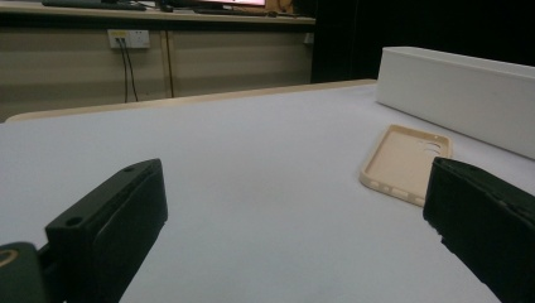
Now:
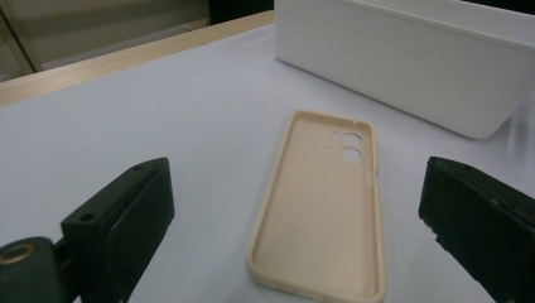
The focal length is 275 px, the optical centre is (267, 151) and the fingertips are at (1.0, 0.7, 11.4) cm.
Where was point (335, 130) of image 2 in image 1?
[419, 140]
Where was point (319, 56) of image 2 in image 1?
[412, 99]
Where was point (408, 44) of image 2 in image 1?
[480, 88]
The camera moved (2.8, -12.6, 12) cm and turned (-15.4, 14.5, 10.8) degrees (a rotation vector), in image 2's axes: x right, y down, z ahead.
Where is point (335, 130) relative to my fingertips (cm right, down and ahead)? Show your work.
Same point in image 1: (419, 140)
Lens distortion: small
With the camera's turn undone = (419, 140) rotated by (15.4, -14.5, -10.8) degrees = (333, 47)
Parallax in y = 47 - 130 = -83 px
Pixels from centre = 47 - 151 = -104 px
Depth = (focal length * move down - pixels from centre * move ahead) / parallax = (275 * (-12.6) - (-104) * 12) / (-83) = (-3465 - (-1248)) / (-83) = -2217 / (-83) = 26.7 cm
Right of the camera = (x - centre x) * depth / focal length = (335 - 267) * 26.7 / 275 = 6.6 cm
Down from the camera = (y - centre y) * depth / focal length = (130 - 151) * 26.7 / 275 = -2.0 cm
From the fingertips = (right, down, depth) - fingertips = (6.6, -2.0, 26.7) - (1.0, 0.7, 11.4) = (5.6, -2.7, 15.3) cm
Between the fingers? no
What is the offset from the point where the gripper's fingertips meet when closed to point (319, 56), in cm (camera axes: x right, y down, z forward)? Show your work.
Same point in image 1: (412, 99)
Lens distortion: small
With the camera's turn undone = (412, 99) rotated by (15.4, -14.5, -10.8) degrees = (323, 4)
Parallax in y = 4 - 56 = -52 px
Pixels from centre = 4 - 151 = -147 px
Depth = (focal length * move down - pixels from centre * move ahead) / parallax = (275 * (-12.6) - (-147) * 12) / (-52) = (-3465 - (-1764)) / (-52) = -1701 / (-52) = 32.7 cm
Right of the camera = (x - centre x) * depth / focal length = (319 - 267) * 32.7 / 275 = 6.2 cm
Down from the camera = (y - centre y) * depth / focal length = (56 - 151) * 32.7 / 275 = -11.3 cm
From the fingertips = (right, down, depth) - fingertips = (6.2, -11.3, 32.7) - (1.0, 0.7, 11.4) = (5.2, -12.0, 21.3) cm
Between the fingers? no
